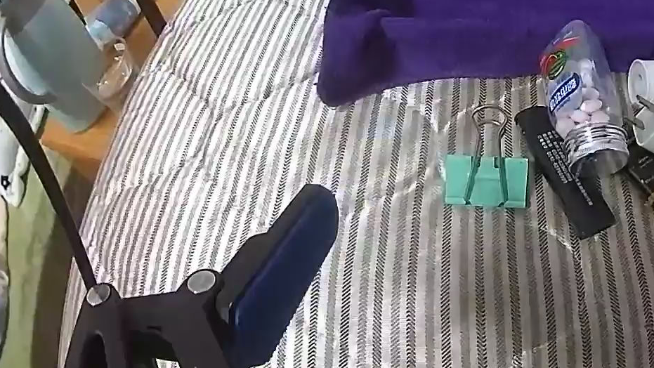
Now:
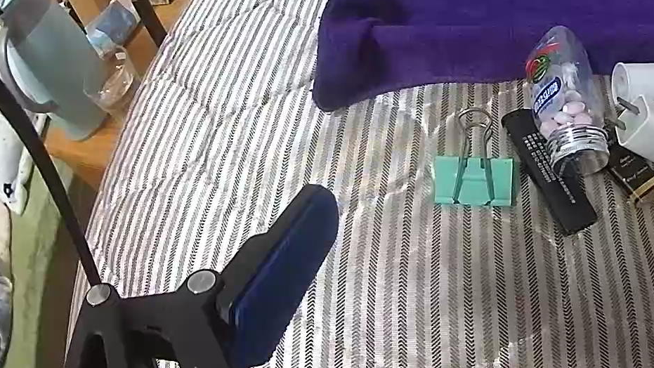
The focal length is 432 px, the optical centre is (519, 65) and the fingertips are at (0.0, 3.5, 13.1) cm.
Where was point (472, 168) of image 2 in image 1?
[485, 167]
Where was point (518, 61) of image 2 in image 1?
[532, 56]
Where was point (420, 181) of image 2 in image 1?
[429, 181]
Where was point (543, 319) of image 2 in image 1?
[558, 327]
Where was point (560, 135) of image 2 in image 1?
[577, 135]
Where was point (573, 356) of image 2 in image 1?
[589, 364]
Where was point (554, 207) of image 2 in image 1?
[570, 209]
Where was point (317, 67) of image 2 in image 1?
[321, 60]
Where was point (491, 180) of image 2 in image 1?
[505, 181]
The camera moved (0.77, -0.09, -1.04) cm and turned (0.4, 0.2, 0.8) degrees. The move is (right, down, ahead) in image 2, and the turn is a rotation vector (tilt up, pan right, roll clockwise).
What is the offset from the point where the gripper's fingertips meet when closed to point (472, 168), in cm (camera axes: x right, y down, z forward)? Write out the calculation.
Match in image 1: (485, 167)
Lens distortion: small
Without the rotation = (485, 167) rotated by (-0.4, -0.2, -0.8) degrees = (485, 171)
Parallax in x = 485 - 472 = 13 px
Pixels from centre = 485 - 519 = -34 px
Depth = (focal length * move right - pixels from centre * move ahead) / parallax = (432 * 0.77 - (-34) * (-1.04)) / 13 = (332.64 - 35.36) / 13 = 297.28 / 13 = 22.9 cm
Right of the camera ≈ -2.6 cm
Down from the camera ≈ 5.6 cm
Offset = (right, down, depth) - fingertips = (-2.6, 5.6, 22.9) - (0.0, 3.5, 13.1) = (-2.6, 2.1, 9.8) cm
Is that point where the fingertips would close? no
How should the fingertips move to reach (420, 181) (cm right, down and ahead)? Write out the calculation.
Match in image 1: (429, 181)
Lens distortion: small
Without the rotation = (429, 181) rotated by (-0.4, -0.2, -0.8) degrees = (429, 186)
Parallax in x = 429 - 420 = 9 px, too small to triangulate
Depth by eye ≈ 23.1 cm
Right of the camera ≈ -5.5 cm
Down from the camera ≈ 6.5 cm
Offset = (right, down, depth) - fingertips = (-5.5, 6.5, 23.1) - (0.0, 3.5, 13.1) = (-5.5, 3.0, 10.0) cm
Is that point where the fingertips would close? no
